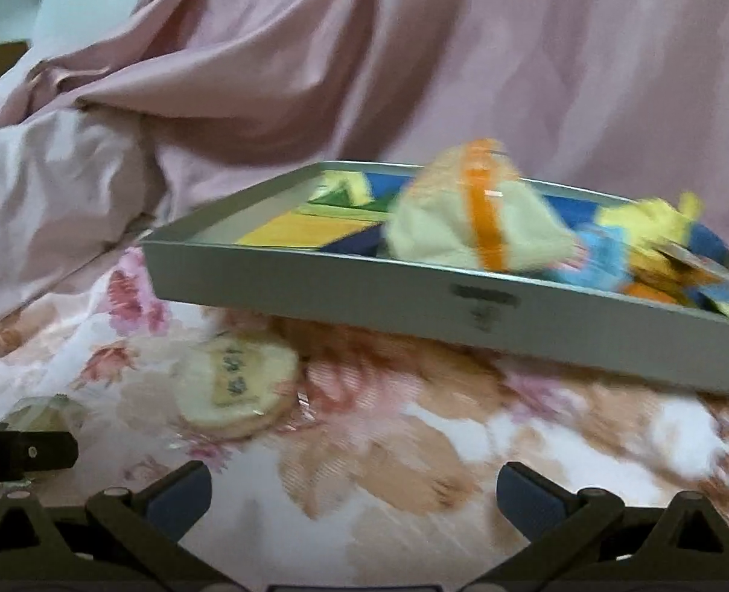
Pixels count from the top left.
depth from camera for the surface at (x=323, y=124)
about 0.49 metres

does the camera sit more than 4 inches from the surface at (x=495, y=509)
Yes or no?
yes

